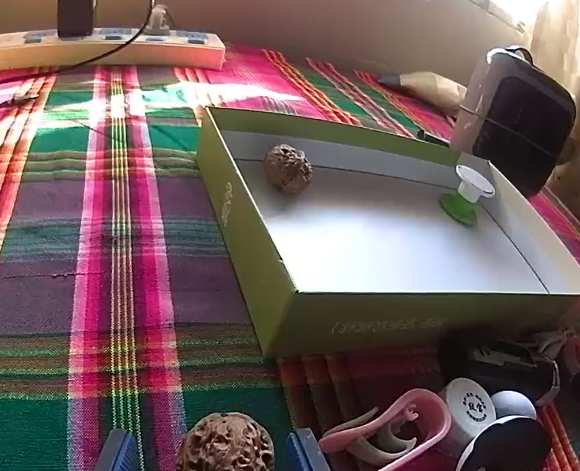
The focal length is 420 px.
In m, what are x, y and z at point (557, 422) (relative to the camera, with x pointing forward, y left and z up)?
(0.177, -0.150, -0.086)

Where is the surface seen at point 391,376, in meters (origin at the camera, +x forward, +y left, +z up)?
(0.163, -0.043, -0.055)

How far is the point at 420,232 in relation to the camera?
10.18 inches

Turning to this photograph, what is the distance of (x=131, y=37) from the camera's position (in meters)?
0.377

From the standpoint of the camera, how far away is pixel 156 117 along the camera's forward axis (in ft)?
0.922

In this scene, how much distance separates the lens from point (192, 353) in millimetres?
142

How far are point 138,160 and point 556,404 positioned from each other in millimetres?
274

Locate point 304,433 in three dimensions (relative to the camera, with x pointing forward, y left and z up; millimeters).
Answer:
(103, -5, -52)

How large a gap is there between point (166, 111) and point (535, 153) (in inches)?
13.22

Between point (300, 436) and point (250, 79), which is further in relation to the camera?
point (250, 79)

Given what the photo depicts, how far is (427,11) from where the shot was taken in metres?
0.606

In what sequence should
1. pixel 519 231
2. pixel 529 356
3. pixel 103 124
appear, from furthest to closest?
pixel 519 231 → pixel 103 124 → pixel 529 356

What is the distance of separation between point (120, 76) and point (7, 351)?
0.970ft

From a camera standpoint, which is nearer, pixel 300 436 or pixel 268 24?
pixel 300 436

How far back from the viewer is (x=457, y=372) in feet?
0.533

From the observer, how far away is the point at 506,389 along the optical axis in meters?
0.158

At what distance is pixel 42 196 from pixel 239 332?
0.124m

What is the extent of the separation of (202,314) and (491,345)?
128 mm

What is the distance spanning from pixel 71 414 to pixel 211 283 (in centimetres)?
7.9

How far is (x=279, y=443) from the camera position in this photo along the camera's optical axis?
12.6cm

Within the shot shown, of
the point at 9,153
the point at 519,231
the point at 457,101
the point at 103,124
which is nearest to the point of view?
the point at 9,153

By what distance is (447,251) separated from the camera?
0.253 metres

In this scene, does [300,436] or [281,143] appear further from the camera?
[281,143]
